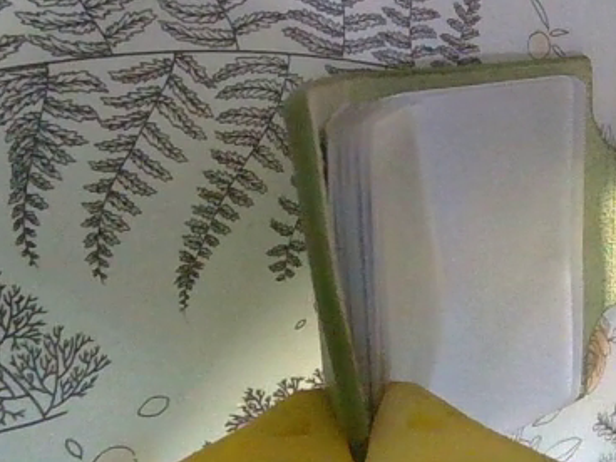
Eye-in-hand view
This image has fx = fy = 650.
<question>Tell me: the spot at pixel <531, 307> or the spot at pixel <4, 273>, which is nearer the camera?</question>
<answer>spot at pixel <4, 273></answer>
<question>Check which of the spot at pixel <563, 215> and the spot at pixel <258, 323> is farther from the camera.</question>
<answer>spot at pixel <563, 215></answer>
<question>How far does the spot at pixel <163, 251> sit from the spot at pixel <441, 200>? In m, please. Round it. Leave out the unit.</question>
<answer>0.06</answer>
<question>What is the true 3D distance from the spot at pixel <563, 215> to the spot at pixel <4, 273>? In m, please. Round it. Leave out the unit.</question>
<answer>0.14</answer>
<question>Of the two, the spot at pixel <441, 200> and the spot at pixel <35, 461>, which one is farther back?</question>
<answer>spot at pixel <441, 200></answer>
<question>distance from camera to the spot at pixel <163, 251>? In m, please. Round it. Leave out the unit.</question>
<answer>0.13</answer>
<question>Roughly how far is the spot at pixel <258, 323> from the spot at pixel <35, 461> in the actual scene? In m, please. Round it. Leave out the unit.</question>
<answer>0.05</answer>
